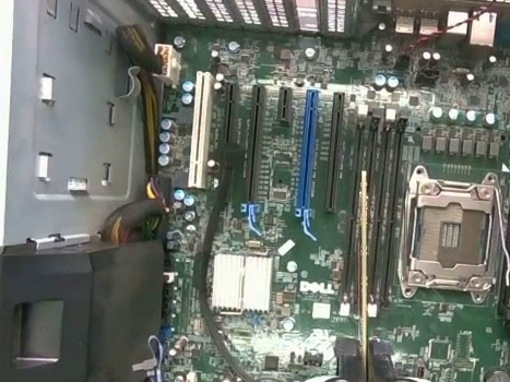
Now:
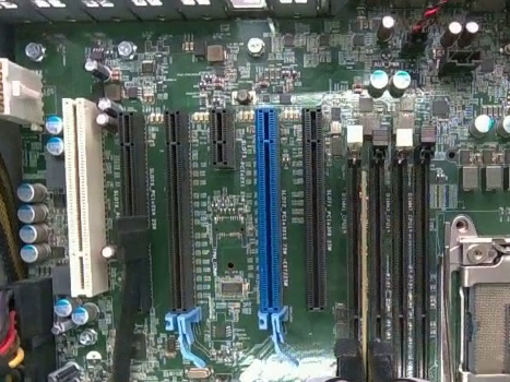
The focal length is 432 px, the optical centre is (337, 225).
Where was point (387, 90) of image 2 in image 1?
[384, 87]
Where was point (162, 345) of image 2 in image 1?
[233, 225]
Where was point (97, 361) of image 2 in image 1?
[193, 231]
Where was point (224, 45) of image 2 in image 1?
[291, 50]
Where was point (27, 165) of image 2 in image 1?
[165, 108]
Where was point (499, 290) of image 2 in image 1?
[438, 212]
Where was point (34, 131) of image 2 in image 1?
[172, 88]
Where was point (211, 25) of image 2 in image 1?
[284, 37]
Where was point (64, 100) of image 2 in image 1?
[198, 72]
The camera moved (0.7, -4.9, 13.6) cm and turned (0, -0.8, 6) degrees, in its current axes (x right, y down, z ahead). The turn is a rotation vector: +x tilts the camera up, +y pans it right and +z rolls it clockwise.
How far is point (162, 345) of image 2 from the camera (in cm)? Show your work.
In image 1: (233, 225)
Lens distortion: small
With the camera's turn undone = (233, 225) rotated by (0, 0.8, -6) degrees = (240, 236)
Disparity in y = 236 - 345 = -109 px
Pixels from centre = 236 - 225 = 11 px
Depth = (focal length * move down - pixels from centre * move ahead) / disparity = (432 * (-4.9) - 11 * 13.6) / (-109) = (-2116.8 - 149.6) / (-109) = -2266.4 / (-109) = 20.8 cm
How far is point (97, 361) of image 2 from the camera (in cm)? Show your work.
In image 1: (193, 231)
Lens distortion: small
With the camera's turn undone = (193, 231) rotated by (0, 0.8, -6) degrees = (201, 246)
Disparity in y = 246 - 361 = -115 px
Pixels from centre = 246 - 225 = 21 px
Depth = (focal length * move down - pixels from centre * move ahead) / disparity = (432 * (-4.9) - 21 * 13.6) / (-115) = (-2116.8 - 285.6) / (-115) = -2402.4 / (-115) = 20.9 cm
